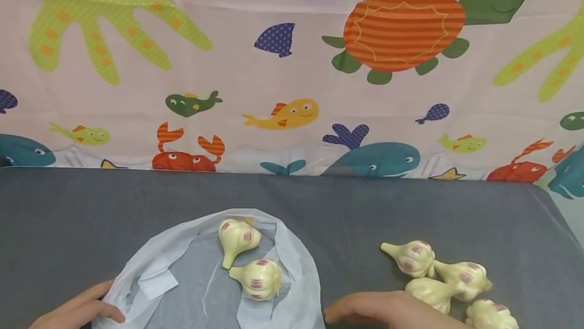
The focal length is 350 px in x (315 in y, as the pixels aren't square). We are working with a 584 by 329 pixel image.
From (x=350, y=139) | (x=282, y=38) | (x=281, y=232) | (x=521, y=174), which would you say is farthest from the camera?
(x=521, y=174)

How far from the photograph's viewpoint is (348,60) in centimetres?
46.9

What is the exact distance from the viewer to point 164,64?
0.46 m

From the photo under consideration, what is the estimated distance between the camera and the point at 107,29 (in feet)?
1.36

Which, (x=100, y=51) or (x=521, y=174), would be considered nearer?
(x=100, y=51)

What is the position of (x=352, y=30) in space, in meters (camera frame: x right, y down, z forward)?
(0.073, -0.181, 0.436)

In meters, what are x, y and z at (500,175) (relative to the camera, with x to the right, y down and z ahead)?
(0.399, 0.024, 0.678)

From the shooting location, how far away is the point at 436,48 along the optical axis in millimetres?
460

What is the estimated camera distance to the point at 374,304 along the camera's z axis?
1.175ft

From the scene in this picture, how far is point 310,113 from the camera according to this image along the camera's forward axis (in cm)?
53.0

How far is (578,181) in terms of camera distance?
675mm

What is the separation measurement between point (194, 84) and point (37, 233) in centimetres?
35.2

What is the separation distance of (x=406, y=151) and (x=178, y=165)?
0.40m

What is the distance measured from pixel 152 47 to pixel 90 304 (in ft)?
1.17

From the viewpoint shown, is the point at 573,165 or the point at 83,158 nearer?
the point at 83,158

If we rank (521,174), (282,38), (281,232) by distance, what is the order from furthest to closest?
(521,174) → (281,232) → (282,38)

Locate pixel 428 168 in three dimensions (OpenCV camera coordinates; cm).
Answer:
(25.1, 1.0, 64.9)

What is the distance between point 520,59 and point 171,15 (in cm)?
45.0

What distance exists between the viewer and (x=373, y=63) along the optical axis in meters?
0.47

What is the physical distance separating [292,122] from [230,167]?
0.507 feet

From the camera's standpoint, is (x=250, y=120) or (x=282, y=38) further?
(x=250, y=120)

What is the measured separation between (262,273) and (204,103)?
279mm

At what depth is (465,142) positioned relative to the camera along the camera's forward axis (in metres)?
0.60
